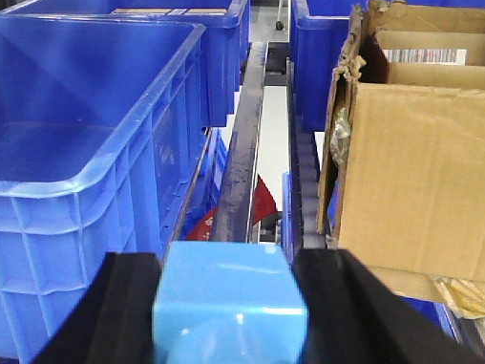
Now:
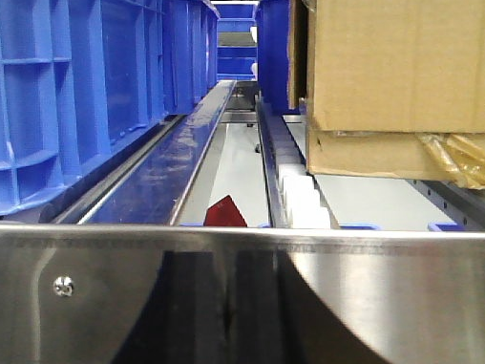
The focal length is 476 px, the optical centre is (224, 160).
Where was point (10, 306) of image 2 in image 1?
out of view
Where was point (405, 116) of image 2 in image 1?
[417, 261]
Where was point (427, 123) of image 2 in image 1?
[435, 269]
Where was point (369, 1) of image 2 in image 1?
[395, 174]
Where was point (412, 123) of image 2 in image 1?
[423, 267]
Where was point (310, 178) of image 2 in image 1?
hidden
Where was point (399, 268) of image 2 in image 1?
out of view
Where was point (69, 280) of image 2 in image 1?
out of view
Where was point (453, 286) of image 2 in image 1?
out of view
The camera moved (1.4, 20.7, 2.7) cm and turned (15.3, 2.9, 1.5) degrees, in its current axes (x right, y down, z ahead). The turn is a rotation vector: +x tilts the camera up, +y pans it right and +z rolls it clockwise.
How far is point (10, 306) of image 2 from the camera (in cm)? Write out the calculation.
In image 1: out of view, so can't triangulate
Depth ≈ 19.5 cm
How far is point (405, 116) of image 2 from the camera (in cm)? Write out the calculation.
In image 1: (417, 261)
Lens distortion: small
With the camera's turn undone = (417, 261) rotated by (-15.3, -2.9, -1.5) degrees = (411, 396)
Parallax in y = 396 − 116 = 280 px
Pixels from centre = 396 − 160 = 236 px
Depth = (focal length × move down − pixels from centre × move ahead) ÷ parallax = (476 × 20.7 − 236 × 2.7) ÷ 280 = (9853.2 − 637.2) ÷ 280 = 9216 ÷ 280 = 32.9 cm
